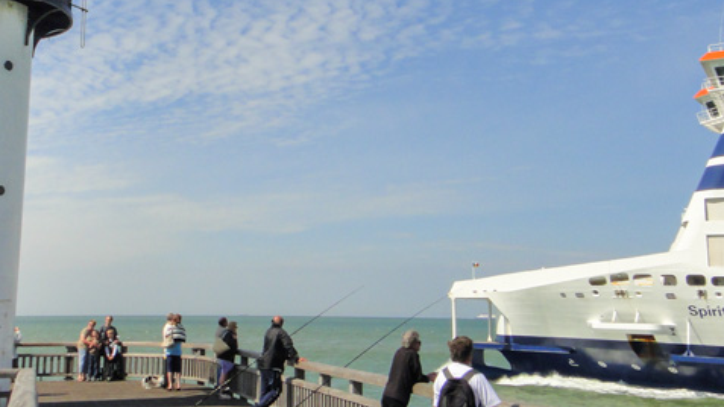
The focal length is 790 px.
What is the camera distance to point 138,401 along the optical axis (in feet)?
46.1

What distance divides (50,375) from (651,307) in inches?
842

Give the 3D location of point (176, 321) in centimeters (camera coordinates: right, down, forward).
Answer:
(-375, 236, 1576)

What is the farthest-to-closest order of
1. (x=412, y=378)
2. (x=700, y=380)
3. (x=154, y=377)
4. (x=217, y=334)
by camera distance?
(x=700, y=380)
(x=154, y=377)
(x=217, y=334)
(x=412, y=378)

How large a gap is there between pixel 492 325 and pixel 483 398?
96.1 ft

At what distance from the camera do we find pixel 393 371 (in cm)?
746

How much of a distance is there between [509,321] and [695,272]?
23.7 feet

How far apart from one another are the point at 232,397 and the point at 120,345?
4953mm

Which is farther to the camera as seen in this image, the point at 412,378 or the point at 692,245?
the point at 692,245

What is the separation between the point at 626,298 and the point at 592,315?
1420 mm

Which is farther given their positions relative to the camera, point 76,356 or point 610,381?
point 610,381

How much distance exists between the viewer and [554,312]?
104 ft

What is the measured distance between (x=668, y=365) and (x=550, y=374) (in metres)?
4.45

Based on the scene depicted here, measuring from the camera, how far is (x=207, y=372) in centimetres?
1639

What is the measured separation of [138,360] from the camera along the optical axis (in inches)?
744

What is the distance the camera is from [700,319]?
29.8 meters

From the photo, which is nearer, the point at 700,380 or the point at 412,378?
the point at 412,378

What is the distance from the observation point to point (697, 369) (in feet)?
95.6

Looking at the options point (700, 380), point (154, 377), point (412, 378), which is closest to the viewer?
point (412, 378)

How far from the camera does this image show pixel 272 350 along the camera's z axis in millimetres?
10783

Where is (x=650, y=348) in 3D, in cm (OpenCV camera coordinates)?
(1039, 521, 3013)

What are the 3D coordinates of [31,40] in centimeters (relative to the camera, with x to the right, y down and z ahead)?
(-584, -287, 1326)

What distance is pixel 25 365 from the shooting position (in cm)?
1907
